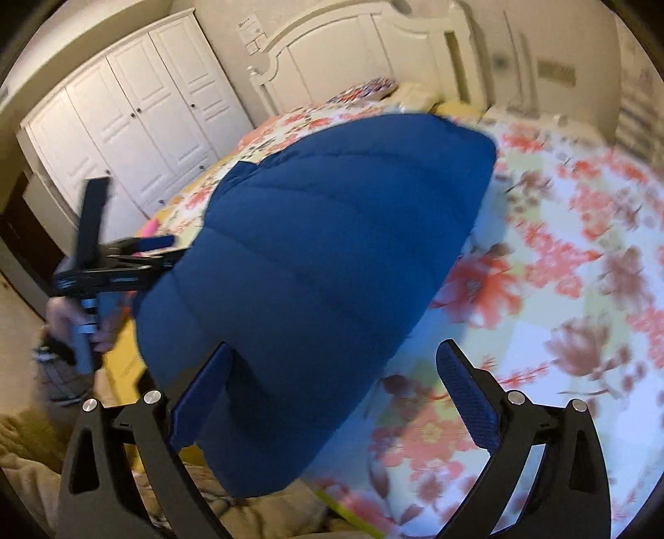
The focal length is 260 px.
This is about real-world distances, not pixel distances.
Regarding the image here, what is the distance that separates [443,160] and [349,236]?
10.1 cm

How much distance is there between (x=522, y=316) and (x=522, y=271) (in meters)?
0.044

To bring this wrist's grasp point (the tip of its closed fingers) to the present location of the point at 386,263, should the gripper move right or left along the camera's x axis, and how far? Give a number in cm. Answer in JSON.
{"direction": "right", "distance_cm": 2.5}

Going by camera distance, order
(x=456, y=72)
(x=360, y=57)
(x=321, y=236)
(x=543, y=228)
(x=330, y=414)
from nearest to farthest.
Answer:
(x=330, y=414) → (x=321, y=236) → (x=543, y=228) → (x=456, y=72) → (x=360, y=57)

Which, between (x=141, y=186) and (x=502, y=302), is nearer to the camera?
(x=502, y=302)

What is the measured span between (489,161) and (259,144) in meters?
0.494

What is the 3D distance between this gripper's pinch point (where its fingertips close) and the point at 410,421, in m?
0.076

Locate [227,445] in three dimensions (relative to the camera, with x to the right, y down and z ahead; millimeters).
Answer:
(-50, 81, 94)

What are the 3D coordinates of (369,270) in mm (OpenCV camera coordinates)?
(17, -2, 121)

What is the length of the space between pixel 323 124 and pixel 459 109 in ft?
2.380

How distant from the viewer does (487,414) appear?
6.1cm

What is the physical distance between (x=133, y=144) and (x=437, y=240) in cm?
219.4

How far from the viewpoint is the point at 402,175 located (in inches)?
5.74

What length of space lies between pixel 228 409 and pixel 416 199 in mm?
150

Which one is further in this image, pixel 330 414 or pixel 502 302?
pixel 502 302

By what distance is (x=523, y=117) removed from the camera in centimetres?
62.3

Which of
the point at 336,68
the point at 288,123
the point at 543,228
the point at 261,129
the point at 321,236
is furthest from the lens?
the point at 261,129

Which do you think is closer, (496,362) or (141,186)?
(496,362)

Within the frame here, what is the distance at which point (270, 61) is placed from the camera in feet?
4.084

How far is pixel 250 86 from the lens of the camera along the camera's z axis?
1.588 m

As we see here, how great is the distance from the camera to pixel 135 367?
0.511m

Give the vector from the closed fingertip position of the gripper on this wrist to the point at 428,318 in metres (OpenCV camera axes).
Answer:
(0.070, -0.003, 0.054)

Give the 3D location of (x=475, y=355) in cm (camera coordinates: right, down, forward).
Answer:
(9.7, 5.6, 15.0)

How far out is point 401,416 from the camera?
0.144 meters

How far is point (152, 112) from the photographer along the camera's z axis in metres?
1.311

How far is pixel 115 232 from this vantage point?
4.690 ft

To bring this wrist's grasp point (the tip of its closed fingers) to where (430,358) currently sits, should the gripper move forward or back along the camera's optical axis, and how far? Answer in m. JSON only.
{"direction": "forward", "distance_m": 0.034}
